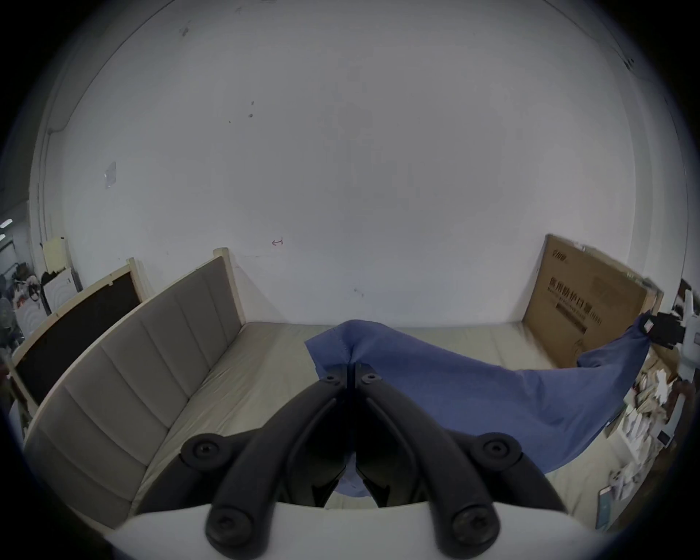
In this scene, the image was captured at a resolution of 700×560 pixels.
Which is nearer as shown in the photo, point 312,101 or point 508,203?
point 312,101

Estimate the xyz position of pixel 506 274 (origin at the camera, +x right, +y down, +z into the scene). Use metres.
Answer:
(0.732, -0.031, 0.790)

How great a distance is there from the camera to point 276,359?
2.387ft

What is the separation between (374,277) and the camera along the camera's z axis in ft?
2.756

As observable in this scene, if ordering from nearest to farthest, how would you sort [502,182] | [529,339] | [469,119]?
[469,119]
[502,182]
[529,339]

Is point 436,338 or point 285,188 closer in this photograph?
point 285,188

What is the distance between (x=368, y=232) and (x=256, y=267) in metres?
0.504

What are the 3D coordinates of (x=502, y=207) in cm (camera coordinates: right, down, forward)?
(63.5, -30.6, 67.8)

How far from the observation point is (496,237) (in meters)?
0.731

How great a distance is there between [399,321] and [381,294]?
163mm

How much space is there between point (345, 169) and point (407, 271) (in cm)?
46.3

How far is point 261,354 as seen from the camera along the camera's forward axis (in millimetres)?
749

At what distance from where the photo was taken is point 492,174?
628 mm

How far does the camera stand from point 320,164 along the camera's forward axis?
67.7 cm

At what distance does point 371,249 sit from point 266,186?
485 millimetres

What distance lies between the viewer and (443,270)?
0.808 m

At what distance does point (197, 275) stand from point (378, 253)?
704 mm

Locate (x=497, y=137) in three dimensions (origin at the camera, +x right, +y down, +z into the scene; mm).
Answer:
(588, -572, 558)

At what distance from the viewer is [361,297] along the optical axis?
2.893ft

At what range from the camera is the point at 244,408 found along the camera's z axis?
1.690 ft

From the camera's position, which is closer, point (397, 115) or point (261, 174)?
point (397, 115)

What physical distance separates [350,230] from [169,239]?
3.129 feet

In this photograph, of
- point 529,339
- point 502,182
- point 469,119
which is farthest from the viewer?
point 529,339
